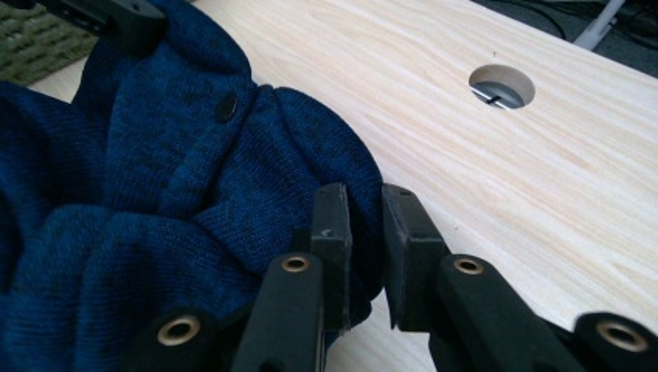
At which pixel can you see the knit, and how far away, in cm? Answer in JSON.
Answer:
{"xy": [193, 192], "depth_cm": 10.2}

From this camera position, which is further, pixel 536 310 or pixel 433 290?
pixel 536 310

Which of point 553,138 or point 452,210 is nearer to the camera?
point 452,210

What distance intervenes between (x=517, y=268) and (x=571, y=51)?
20.9 centimetres

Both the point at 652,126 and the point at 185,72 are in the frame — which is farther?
the point at 652,126

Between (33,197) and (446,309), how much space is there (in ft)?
0.402

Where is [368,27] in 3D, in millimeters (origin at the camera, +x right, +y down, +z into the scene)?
(37, -145, 307)

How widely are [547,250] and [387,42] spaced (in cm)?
20.6

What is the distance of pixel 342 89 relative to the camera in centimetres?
26.9

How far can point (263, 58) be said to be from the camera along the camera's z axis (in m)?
0.291

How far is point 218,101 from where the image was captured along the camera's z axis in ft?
0.392

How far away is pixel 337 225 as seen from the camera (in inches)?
3.02

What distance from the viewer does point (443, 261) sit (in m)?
0.069

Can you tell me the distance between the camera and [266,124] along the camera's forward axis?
0.108 meters

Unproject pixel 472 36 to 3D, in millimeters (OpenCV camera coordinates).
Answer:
(128, -132, 297)

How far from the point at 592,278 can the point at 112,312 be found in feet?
0.747

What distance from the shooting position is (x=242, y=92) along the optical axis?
0.390 feet

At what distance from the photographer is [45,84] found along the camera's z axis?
0.286 m
